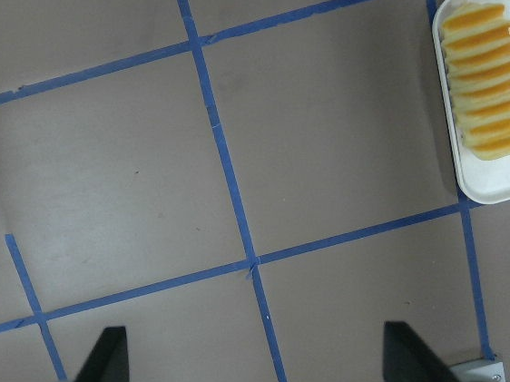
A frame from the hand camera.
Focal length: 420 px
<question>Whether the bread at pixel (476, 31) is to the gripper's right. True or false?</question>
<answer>true</answer>
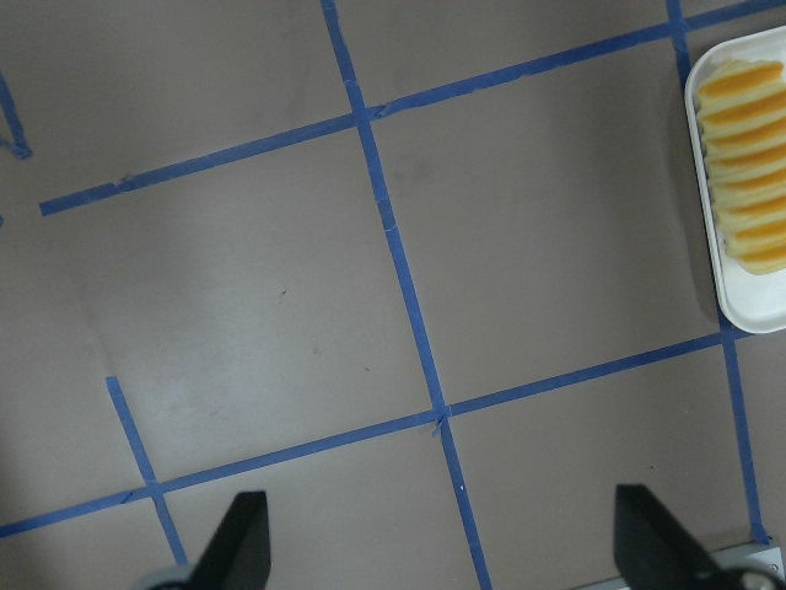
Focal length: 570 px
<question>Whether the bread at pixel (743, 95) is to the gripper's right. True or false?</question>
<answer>true</answer>
